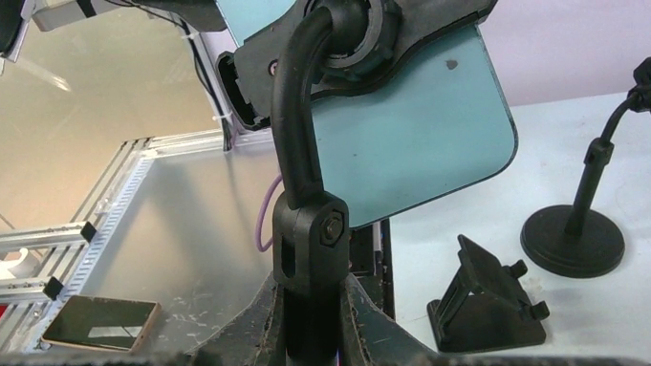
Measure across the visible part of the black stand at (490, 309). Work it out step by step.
Actual size ≈ 11.7 cm
Endpoints: (446, 290), (545, 334)
Apparent size = √((545 - 446)² + (334 - 290)²) = 108 px
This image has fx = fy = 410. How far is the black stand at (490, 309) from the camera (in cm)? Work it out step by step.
Distance = focal length × actual size / apparent size = 410 × 11.7 / 108 = 44.4 cm
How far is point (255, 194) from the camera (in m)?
0.717
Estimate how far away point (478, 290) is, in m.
0.371
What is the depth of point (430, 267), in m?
0.534
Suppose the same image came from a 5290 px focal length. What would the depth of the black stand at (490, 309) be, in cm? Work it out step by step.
Distance = focal length × actual size / apparent size = 5290 × 11.7 / 108 = 573.1 cm
